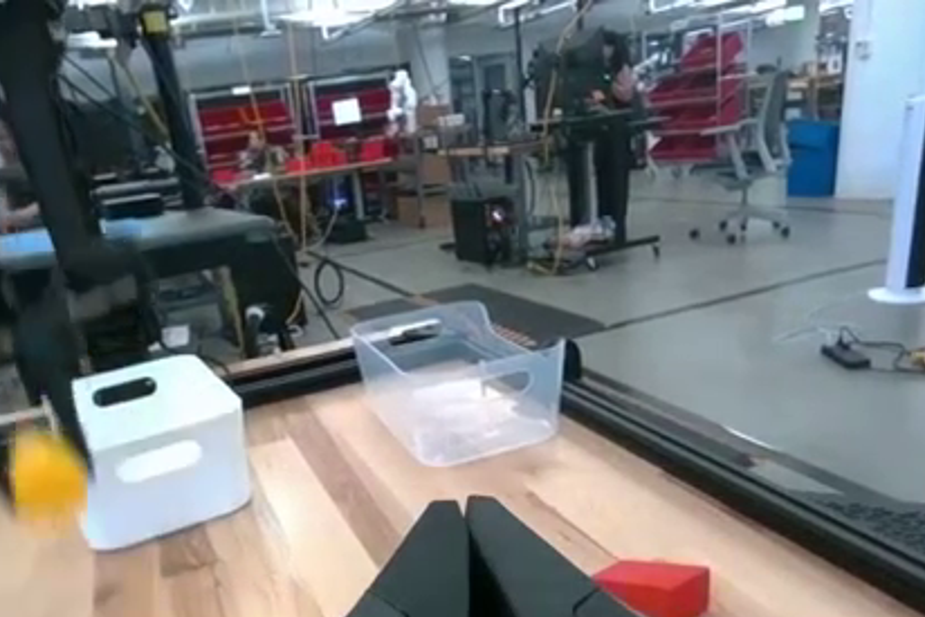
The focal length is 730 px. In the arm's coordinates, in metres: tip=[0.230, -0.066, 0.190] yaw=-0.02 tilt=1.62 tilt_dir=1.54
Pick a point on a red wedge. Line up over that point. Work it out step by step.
Red wedge: pixel (654, 588)
Going straight down, the gripper lands: below the image
Error right in the image ≈ 0.107 m
Error up in the image ≈ 0.232 m
Image right, in the arm's axes = (cos(yaw), sin(yaw)) = (cos(-0.02), sin(-0.02)) = (1.000, -0.020)
Image up, in the arm's axes = (-sin(yaw), cos(yaw)) = (0.020, 1.000)
Move = error right × image right + error up × image up = 0.107 × (1.000, -0.020) + 0.232 × (0.020, 1.000) = (0.112, 0.230) m
Goal = tip + move = (0.230, -0.066) + (0.112, 0.230) = (0.342, 0.164) m
Distance to move = √(0.112² + 0.230²) = 0.256 m
Lined up already (within 0.02 m)? 0.256 ≥ 0.02, so no
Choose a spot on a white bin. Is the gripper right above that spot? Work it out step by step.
White bin: pixel (162, 449)
Going straight down, the gripper lands: below the image
Error right in the image ≈ -0.184 m
Error up in the image ≈ 0.377 m
Image right, in the arm's axes = (cos(yaw), sin(yaw)) = (cos(-0.02), sin(-0.02)) = (1.000, -0.020)
Image up, in the arm's axes = (-sin(yaw), cos(yaw)) = (0.020, 1.000)
Move = error right × image right + error up × image up = -0.184 × (1.000, -0.020) + 0.377 × (0.020, 1.000) = (-0.176, 0.381) m
Goal = tip + move = (0.230, -0.066) + (-0.176, 0.381) = (0.054, 0.315) m
Distance to move = √((-0.176)² + 0.381²) = 0.420 m
Lined up (within 0.02 m)? 0.420 ≥ 0.02, so no
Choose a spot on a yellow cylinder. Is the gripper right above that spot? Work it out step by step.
Yellow cylinder: pixel (48, 474)
Going straight down, the gripper lands: below the image
Error right in the image ≈ -0.165 m
Error up in the image ≈ 0.192 m
Image right, in the arm's axes = (cos(yaw), sin(yaw)) = (cos(-0.02), sin(-0.02)) = (1.000, -0.020)
Image up, in the arm's axes = (-sin(yaw), cos(yaw)) = (0.020, 1.000)
Move = error right × image right + error up × image up = -0.165 × (1.000, -0.020) + 0.192 × (0.020, 1.000) = (-0.161, 0.195) m
Goal = tip + move = (0.230, -0.066) + (-0.161, 0.195) = (0.069, 0.129) m
Distance to move = √((-0.161)² + 0.195²) = 0.253 m
Lined up (within 0.02 m)? 0.253 ≥ 0.02, so no
